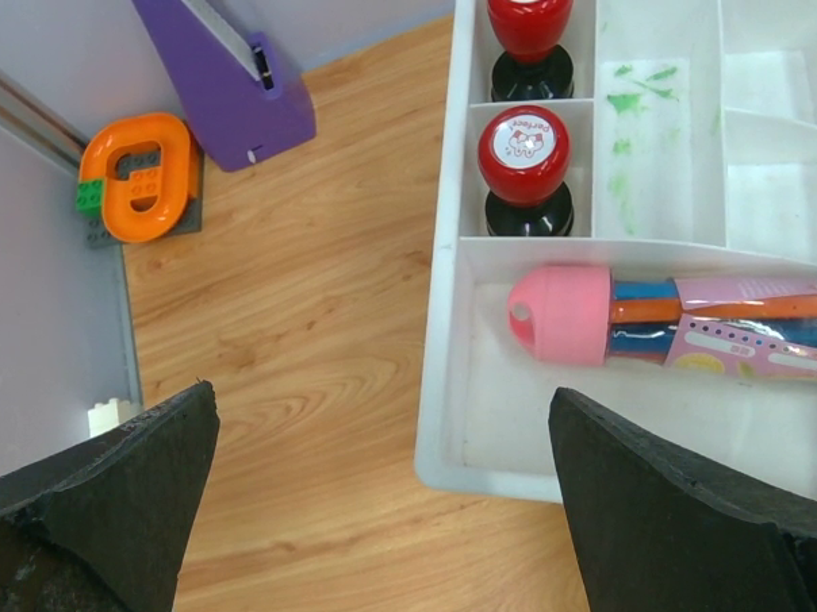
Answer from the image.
How far is the white organizer tray at (717, 183) from the end of the gripper fingers? Answer: 18.8 cm.
Where does the pink cap at (562, 296) sit, left or right, with respect to the gripper? Answer: Right.
which way to nudge the arm for the purple stapler at (244, 95), left or right Answer: Left.
The purple stapler at (244, 95): how far in front of the fingers, along the direction the hand points? Answer: 40.1 cm.
